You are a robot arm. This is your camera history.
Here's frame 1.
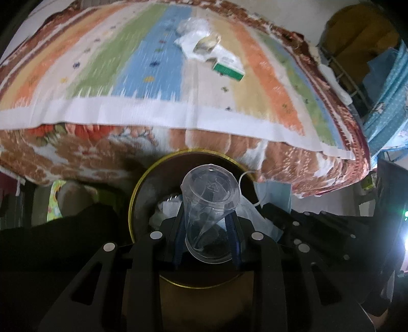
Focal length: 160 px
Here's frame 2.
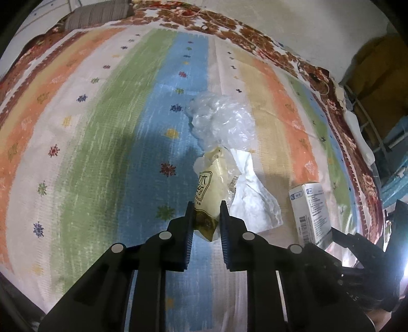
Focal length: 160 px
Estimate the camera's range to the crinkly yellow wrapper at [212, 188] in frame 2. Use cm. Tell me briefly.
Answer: It's 11.9 cm away.
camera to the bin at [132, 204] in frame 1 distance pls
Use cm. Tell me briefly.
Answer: About 21.3 cm from the camera.
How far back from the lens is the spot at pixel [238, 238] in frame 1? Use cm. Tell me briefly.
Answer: Its depth is about 7.8 cm.
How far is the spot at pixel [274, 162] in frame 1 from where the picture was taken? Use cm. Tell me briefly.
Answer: That's 32.7 cm.
